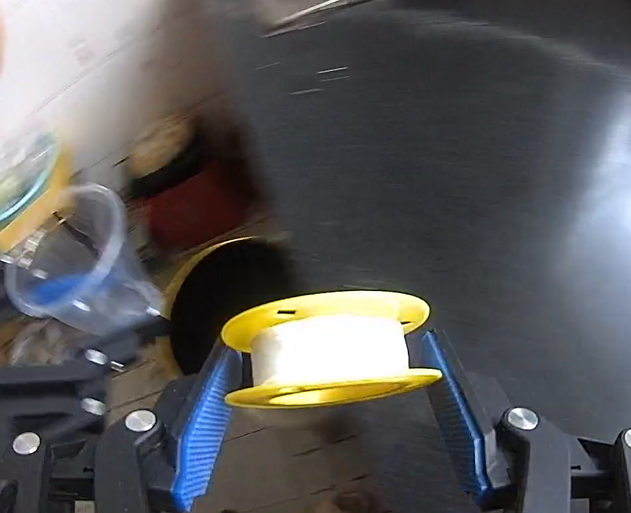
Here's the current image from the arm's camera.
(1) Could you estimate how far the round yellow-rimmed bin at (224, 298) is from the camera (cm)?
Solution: The round yellow-rimmed bin at (224, 298) sits about 71.2 cm away.
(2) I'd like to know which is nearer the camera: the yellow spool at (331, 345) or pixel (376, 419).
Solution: I'd say the yellow spool at (331, 345).
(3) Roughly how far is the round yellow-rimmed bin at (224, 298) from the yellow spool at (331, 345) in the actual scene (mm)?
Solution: Roughly 643 mm in a straight line.
